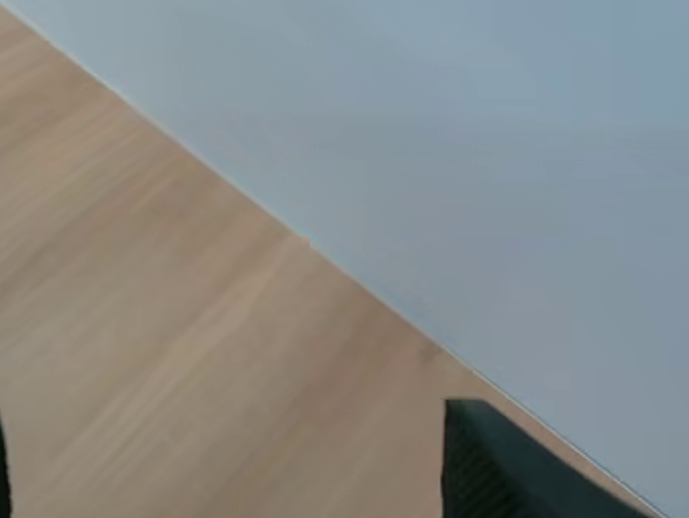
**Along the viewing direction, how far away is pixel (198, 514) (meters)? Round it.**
around 0.47 meters

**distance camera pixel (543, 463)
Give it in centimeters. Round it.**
around 9 centimeters

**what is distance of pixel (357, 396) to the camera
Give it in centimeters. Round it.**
around 55 centimeters

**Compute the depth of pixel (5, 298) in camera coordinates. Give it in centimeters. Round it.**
around 51 centimeters

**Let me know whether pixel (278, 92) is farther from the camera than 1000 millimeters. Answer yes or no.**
no

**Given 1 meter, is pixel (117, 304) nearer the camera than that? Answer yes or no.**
yes

